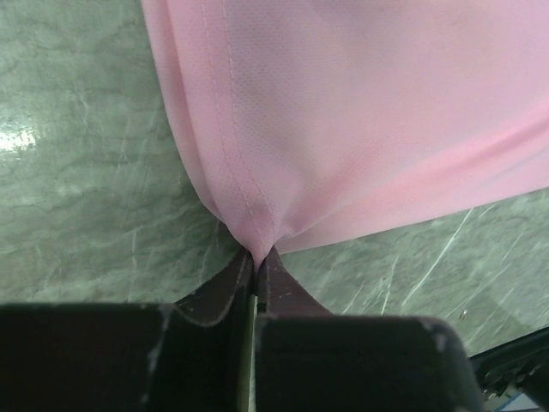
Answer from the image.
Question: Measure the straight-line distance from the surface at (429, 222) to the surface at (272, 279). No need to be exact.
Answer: 14 cm

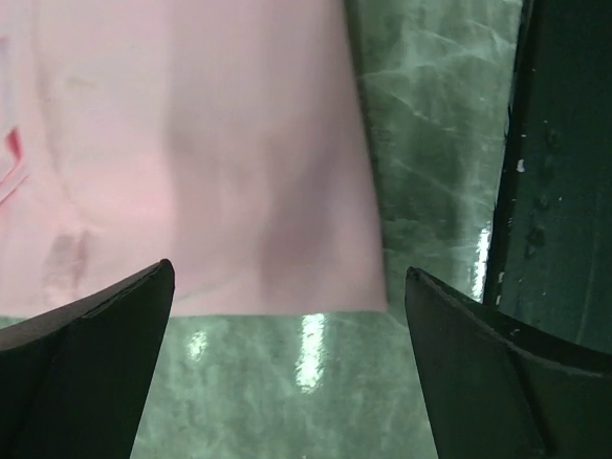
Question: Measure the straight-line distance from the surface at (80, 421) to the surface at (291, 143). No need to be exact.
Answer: 16 cm

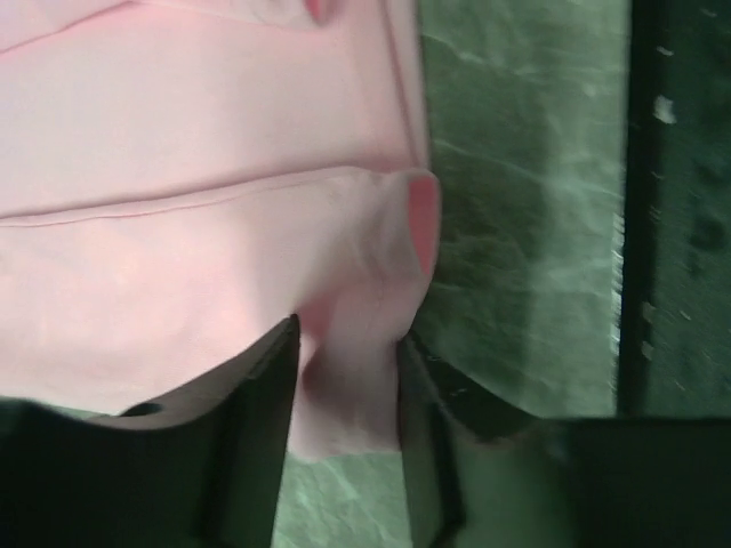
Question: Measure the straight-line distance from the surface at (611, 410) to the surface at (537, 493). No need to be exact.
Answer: 12 cm

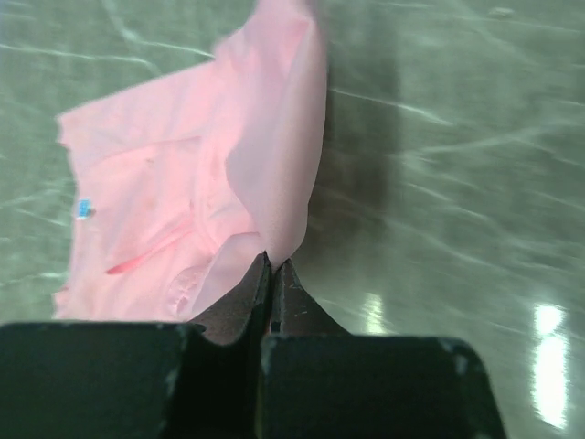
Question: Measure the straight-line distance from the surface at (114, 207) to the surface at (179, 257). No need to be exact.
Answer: 11 cm

